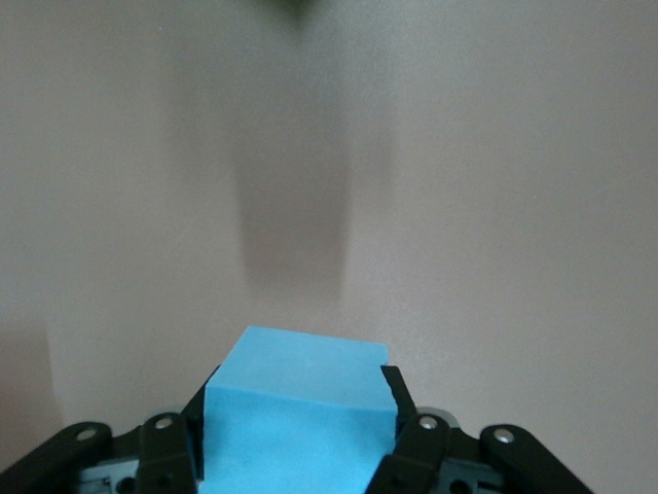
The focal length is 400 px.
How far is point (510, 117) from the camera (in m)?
0.26
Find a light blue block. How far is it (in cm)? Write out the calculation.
Pixel: (300, 412)
Endpoints: (205, 409), (394, 420)
Span in the image = √((394 - 205)² + (420 - 409)²) = 189 px
Real span ≈ 5.5 cm
Distance = focal length × real span / span in the image = 400 × 5.5 / 189 = 11.6 cm
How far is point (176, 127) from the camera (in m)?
0.27
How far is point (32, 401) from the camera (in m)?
0.30
